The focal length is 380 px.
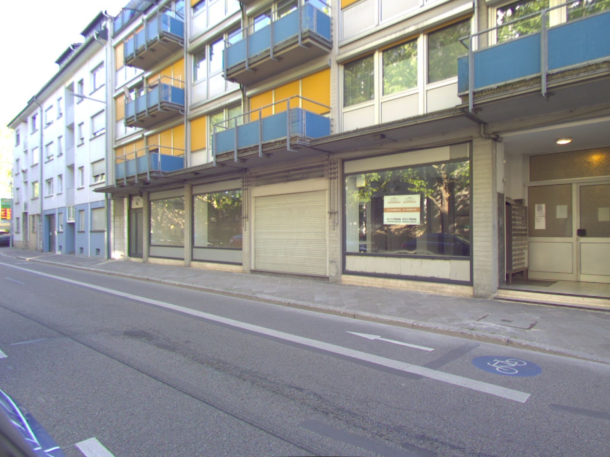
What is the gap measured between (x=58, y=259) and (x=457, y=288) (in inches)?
992

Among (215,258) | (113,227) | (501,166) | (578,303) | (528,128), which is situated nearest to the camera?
(578,303)

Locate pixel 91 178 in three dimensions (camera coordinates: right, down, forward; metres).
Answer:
(-13.23, -3.05, 24.32)

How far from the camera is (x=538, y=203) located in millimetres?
9136

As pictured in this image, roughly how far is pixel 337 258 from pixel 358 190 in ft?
6.61

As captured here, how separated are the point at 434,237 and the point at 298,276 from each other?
608 centimetres

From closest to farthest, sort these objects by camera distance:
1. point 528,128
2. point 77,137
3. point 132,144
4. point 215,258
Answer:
point 528,128 < point 215,258 < point 132,144 < point 77,137

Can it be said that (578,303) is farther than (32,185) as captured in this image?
No

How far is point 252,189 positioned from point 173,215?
27.0 ft

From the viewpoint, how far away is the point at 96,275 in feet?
53.1

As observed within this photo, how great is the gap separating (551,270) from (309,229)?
6359 mm

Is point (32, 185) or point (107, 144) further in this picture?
point (32, 185)

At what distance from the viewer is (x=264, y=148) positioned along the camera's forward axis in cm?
1051

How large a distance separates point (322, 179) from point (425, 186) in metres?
5.18

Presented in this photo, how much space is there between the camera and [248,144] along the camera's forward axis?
1093 cm

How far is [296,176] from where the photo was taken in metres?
11.6

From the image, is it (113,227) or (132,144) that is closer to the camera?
(132,144)

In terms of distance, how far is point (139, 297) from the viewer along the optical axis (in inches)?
390

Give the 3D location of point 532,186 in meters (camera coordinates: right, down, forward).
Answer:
(5.68, -1.04, 9.25)

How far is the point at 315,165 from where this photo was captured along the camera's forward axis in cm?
1112

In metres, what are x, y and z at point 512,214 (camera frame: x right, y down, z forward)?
(4.59, -0.30, 8.19)

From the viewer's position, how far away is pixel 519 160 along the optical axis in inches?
365

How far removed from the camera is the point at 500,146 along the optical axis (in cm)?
784
